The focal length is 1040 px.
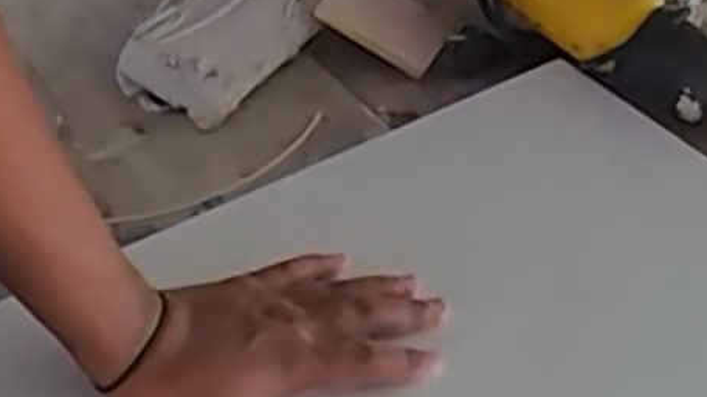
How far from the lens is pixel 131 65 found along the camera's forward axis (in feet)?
2.26

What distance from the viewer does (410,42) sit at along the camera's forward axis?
0.73 m

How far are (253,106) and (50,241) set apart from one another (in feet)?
0.94

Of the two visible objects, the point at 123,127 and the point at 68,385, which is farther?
the point at 123,127

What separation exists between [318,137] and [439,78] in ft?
0.37

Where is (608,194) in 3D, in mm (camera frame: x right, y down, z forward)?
(168, -3, 687)

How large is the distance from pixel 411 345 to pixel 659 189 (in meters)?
0.24

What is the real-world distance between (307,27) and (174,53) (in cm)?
10.8

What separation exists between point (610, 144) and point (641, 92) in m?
0.04

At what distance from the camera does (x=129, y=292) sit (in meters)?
0.47

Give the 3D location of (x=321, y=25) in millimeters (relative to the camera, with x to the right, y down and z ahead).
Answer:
(-23, -124, 743)

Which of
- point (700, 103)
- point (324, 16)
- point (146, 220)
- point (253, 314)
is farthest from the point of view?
point (324, 16)

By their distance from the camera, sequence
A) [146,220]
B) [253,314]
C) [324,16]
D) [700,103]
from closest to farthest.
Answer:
[253,314], [146,220], [700,103], [324,16]

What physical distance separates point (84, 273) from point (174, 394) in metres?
0.07

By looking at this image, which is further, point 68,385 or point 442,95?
point 442,95

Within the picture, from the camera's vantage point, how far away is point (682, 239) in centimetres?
66.0

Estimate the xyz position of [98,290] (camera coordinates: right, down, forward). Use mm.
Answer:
(-110, 39, 449)

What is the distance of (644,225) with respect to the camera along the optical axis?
0.67 meters

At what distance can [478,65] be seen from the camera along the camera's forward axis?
735 millimetres

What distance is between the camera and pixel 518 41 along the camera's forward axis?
29.39 inches

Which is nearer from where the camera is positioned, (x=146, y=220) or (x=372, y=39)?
(x=146, y=220)

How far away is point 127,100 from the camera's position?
0.69m

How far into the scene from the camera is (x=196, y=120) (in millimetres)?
674
